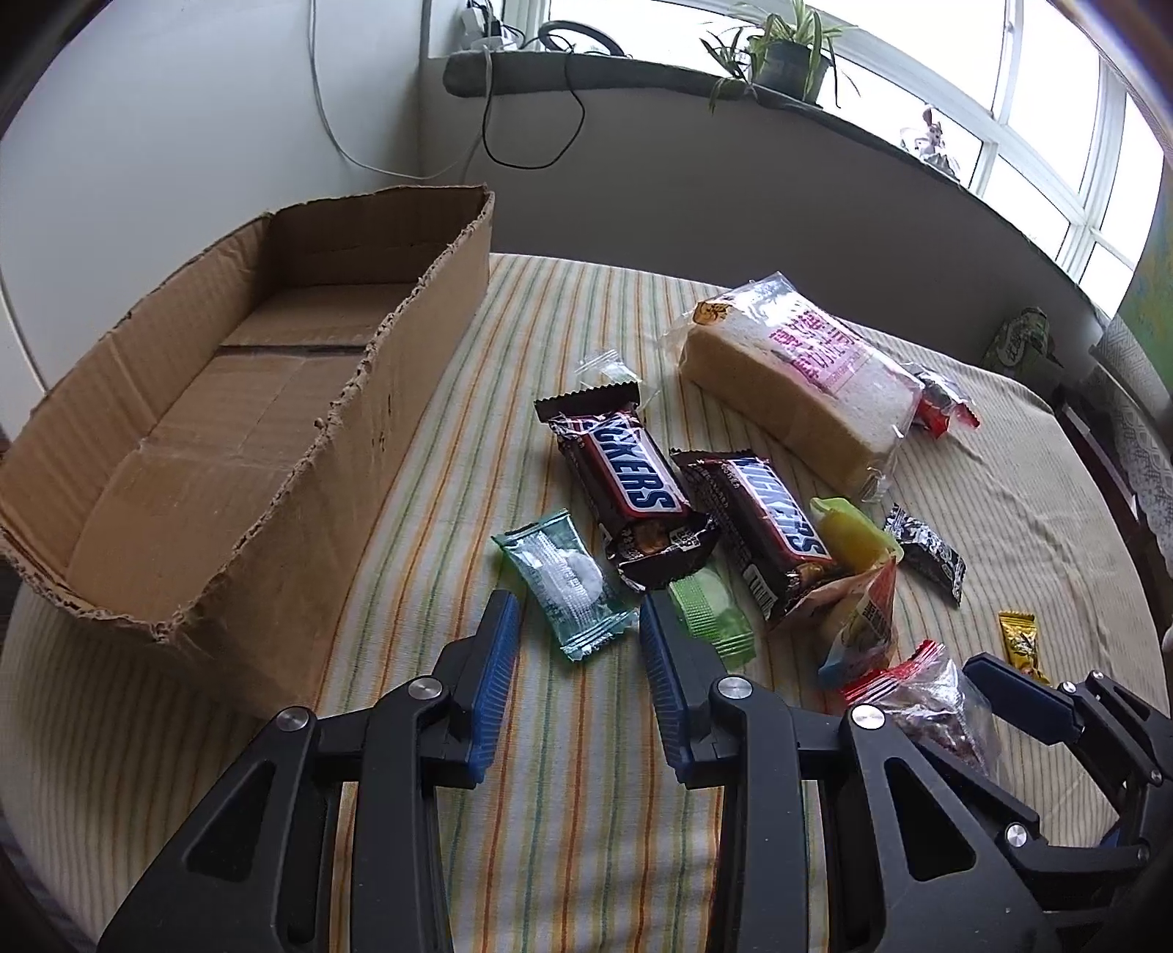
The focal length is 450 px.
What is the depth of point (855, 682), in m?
0.110
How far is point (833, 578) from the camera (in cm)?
12.2
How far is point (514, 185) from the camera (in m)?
0.543
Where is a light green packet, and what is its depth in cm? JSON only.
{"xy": [712, 609], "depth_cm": 12.5}
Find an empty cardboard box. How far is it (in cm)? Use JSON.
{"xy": [221, 411], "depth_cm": 16.3}
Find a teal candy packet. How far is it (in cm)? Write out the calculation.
Position in the image: (565, 580)
Edge pixels: (536, 599), (597, 562)
Span in the image = sqrt((597 - 536)^2 + (599 - 562)^2) = 71 px
Real span ≈ 2.1 cm
Depth = focal length * real span / span in the image = 450 * 2.1 / 71 = 13.3 cm
